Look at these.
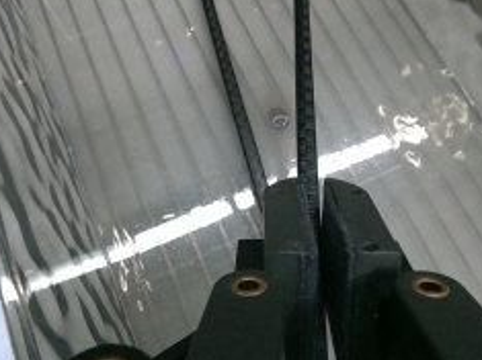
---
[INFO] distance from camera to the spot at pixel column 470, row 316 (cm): 5.8
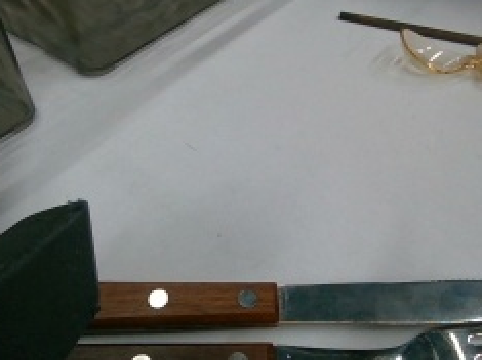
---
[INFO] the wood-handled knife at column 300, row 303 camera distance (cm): 14.2
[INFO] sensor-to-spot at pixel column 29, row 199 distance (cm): 17.2
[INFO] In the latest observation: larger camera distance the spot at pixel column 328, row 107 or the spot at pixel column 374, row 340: spot at pixel column 328, row 107
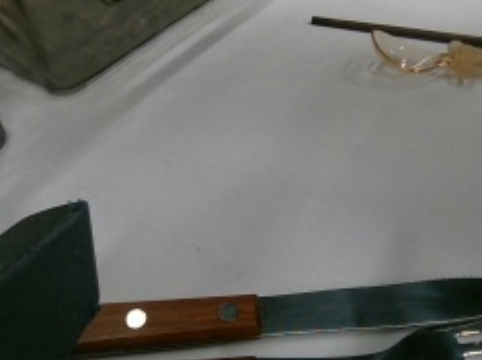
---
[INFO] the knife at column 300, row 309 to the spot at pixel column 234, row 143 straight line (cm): 8.5
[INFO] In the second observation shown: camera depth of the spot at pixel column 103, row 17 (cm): 20.6
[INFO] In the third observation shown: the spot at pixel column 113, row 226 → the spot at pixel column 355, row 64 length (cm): 15.7
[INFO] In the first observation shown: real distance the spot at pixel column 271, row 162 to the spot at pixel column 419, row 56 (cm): 7.8
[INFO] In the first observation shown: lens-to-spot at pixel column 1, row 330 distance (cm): 14.8
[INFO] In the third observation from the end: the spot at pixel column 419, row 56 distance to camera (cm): 18.0
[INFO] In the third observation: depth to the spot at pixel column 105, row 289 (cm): 15.1
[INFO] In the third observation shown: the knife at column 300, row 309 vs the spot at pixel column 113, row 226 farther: spot at pixel column 113, row 226
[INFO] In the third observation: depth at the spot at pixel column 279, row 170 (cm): 18.9
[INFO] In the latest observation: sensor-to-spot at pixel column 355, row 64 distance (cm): 24.4
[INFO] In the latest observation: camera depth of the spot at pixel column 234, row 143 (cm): 19.9
